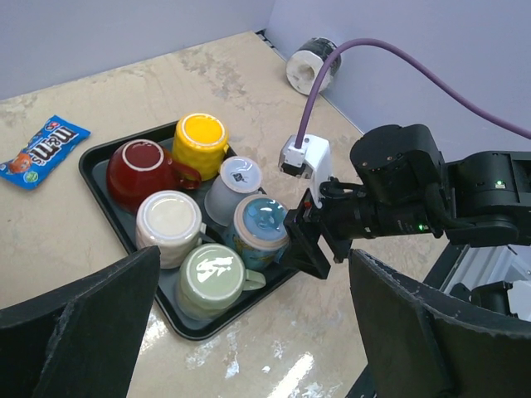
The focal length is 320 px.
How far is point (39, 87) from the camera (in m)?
0.55
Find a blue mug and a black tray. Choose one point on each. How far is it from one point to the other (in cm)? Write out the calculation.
Blue mug: at (257, 235), depth ≈ 41.5 cm
Black tray: at (94, 159), depth ≈ 51.2 cm
Offset in the image plane ≈ 28.6 cm
Depth offset = 51.2 − 41.5 = 9.7 cm
Total distance = √(offset in the image plane² + depth offset²) = √(28.6² + 9.7²) = 30.2 cm
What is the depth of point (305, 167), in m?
0.35
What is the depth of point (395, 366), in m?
0.10
